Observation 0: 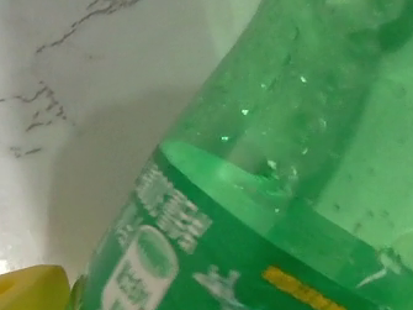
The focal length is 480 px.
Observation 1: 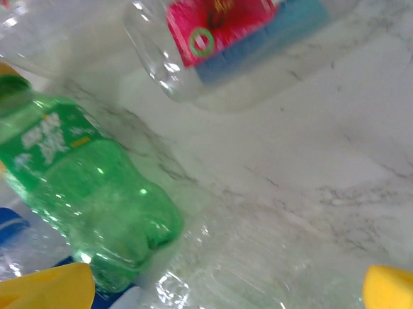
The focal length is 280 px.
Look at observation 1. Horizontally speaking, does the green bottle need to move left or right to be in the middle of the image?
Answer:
right
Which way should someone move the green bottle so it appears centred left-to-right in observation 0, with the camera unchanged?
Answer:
left
